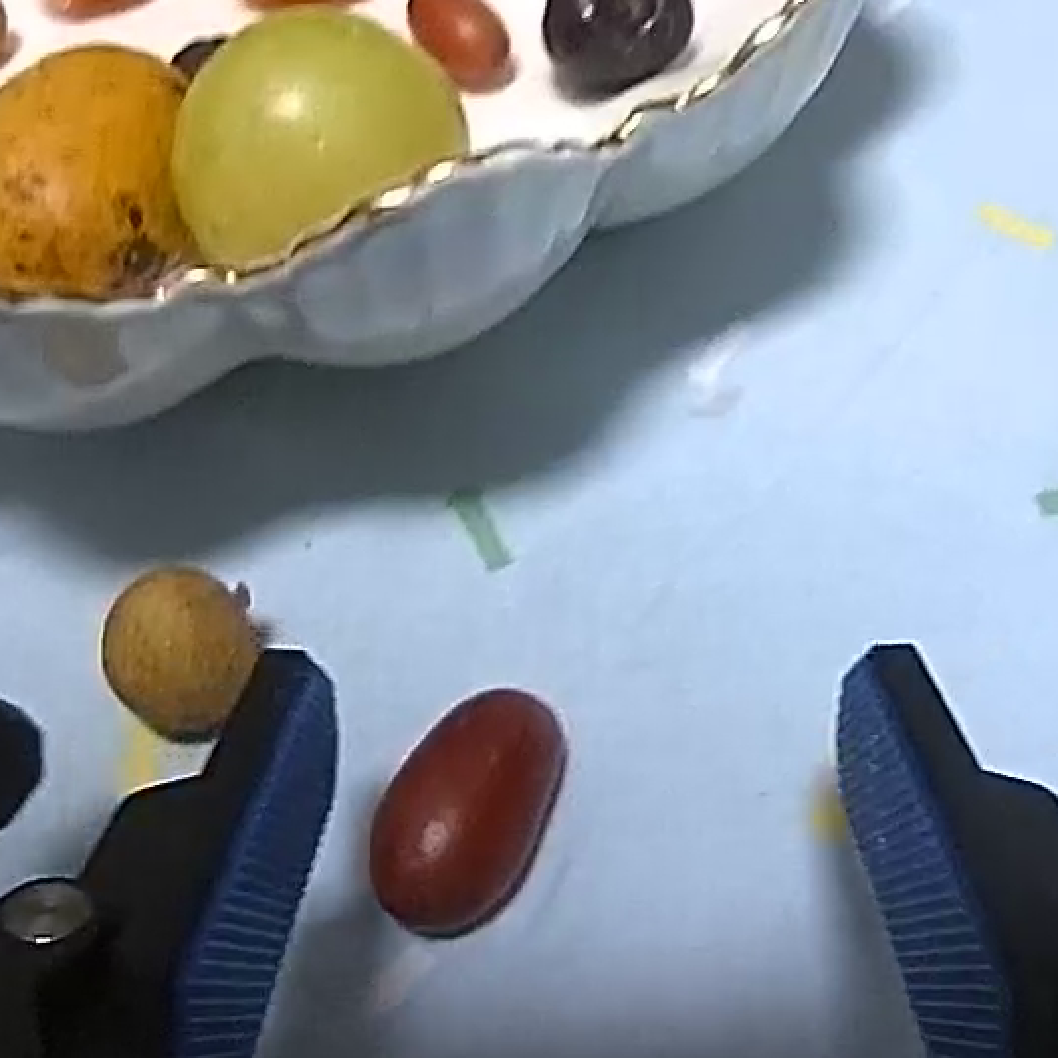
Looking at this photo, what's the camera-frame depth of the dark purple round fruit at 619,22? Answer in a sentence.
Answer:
The camera sees the dark purple round fruit at 619,22 at a depth of 22 cm.
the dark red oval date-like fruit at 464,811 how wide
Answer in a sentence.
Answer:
The true width of the dark red oval date-like fruit at 464,811 is 2 cm.
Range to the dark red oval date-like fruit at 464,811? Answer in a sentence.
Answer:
The range from the camera to the dark red oval date-like fruit at 464,811 is 14 cm.
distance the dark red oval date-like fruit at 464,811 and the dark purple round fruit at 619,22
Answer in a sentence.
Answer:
The direct distance between the dark red oval date-like fruit at 464,811 and the dark purple round fruit at 619,22 works out to 14 cm.
